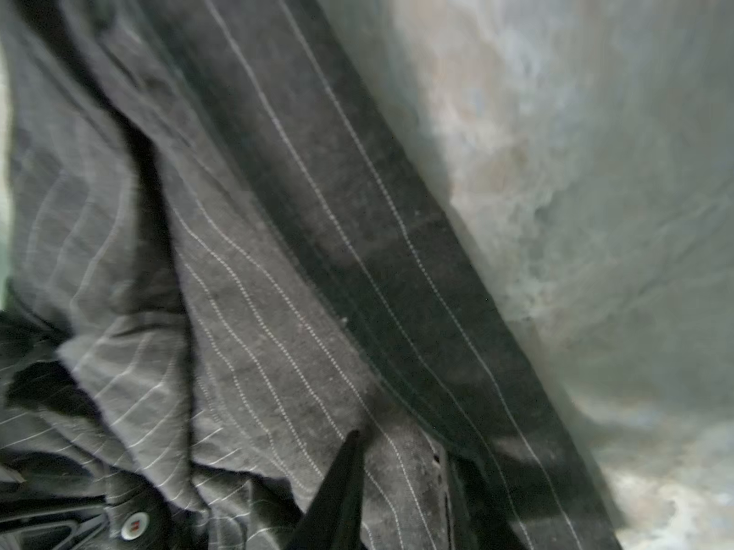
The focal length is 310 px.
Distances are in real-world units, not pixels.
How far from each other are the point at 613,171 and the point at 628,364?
0.040m

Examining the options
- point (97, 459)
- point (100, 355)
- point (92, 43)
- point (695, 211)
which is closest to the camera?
point (695, 211)

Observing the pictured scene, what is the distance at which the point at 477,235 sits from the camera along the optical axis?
6.8cm

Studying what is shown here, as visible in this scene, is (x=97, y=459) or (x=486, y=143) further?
(x=97, y=459)

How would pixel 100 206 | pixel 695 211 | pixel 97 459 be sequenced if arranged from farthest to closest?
1. pixel 97 459
2. pixel 100 206
3. pixel 695 211

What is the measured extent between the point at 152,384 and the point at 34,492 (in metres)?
0.134

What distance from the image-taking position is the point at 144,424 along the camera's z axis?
12.4 cm

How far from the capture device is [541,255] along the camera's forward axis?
0.063 m

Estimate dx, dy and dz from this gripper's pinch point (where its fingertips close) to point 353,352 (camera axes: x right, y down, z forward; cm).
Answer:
(-1.2, -2.9, -0.9)

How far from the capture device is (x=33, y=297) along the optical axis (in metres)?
0.137

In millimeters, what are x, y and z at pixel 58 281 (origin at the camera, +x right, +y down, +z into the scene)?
(-105, 2, 118)

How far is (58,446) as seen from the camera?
0.547 ft

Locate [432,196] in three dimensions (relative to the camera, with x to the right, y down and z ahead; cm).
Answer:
(1.5, -1.6, 6.6)

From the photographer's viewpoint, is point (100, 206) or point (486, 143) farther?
point (100, 206)

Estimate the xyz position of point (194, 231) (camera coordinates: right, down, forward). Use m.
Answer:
(-0.045, -0.011, 0.087)

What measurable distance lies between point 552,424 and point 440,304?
1.57 inches

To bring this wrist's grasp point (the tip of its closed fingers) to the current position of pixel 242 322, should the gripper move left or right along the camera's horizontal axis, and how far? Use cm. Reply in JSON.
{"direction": "left", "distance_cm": 4.5}

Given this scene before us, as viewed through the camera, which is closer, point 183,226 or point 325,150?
point 325,150

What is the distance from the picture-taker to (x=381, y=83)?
62 millimetres

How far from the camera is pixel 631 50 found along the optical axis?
4.5 cm

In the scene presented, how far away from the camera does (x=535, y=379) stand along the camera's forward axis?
7.1 centimetres

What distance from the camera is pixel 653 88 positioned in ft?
0.148

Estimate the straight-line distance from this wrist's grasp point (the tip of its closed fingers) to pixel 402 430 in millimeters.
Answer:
10

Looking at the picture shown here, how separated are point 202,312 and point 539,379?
3.82 inches

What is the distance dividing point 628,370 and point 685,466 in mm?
28

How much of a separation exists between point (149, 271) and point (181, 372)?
3.5 cm

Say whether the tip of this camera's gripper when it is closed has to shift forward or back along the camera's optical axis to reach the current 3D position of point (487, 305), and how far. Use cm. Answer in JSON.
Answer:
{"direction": "back", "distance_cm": 2.5}
